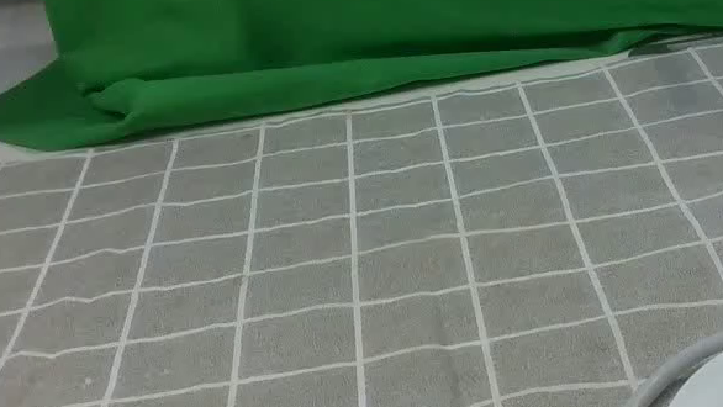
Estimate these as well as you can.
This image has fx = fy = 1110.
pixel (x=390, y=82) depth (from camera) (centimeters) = 70.2
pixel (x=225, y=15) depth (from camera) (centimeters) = 71.0
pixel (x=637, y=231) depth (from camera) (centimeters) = 48.6
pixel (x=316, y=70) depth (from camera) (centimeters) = 70.8
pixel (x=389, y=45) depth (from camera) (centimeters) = 71.6
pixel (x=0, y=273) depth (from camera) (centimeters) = 56.3
